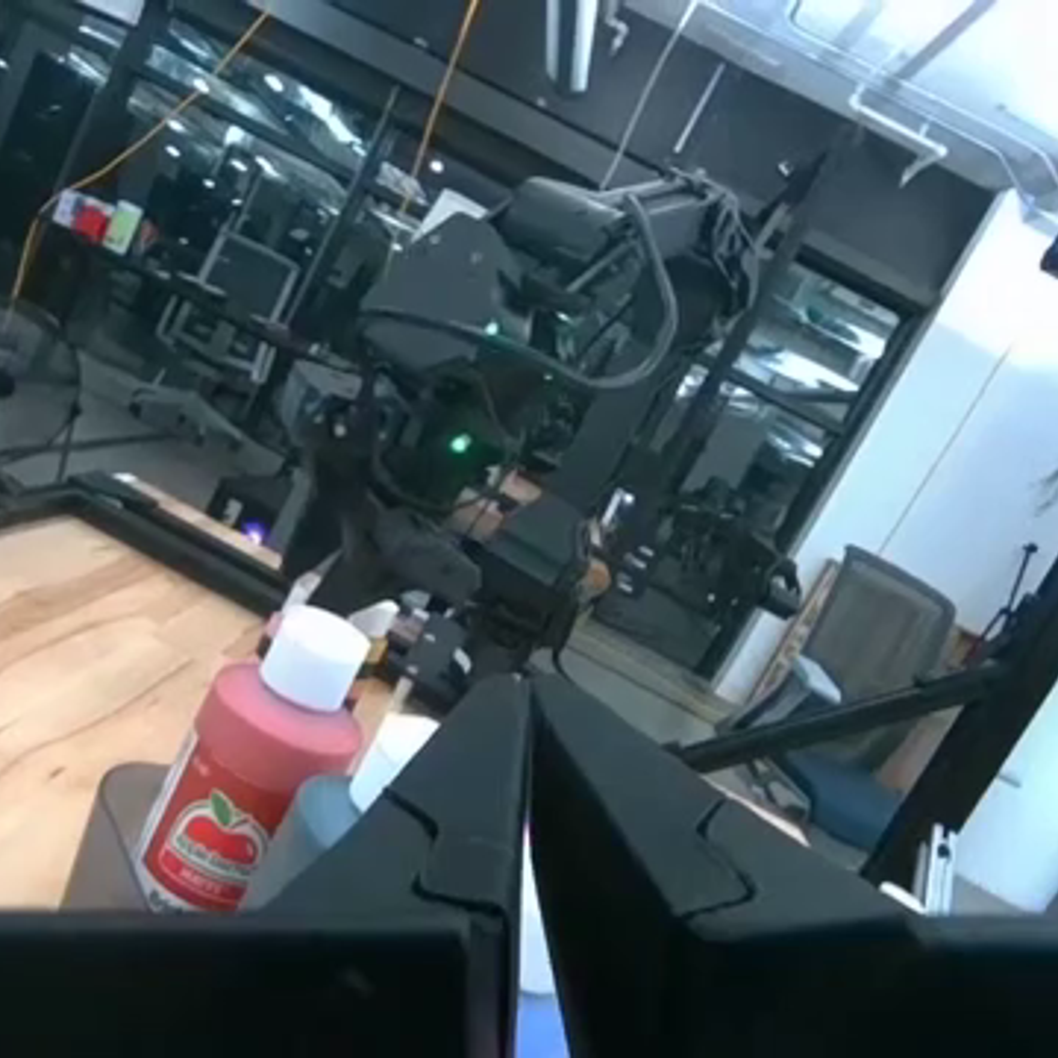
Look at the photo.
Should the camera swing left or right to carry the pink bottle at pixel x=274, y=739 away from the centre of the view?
right
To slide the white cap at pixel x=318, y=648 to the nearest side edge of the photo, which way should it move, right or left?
left
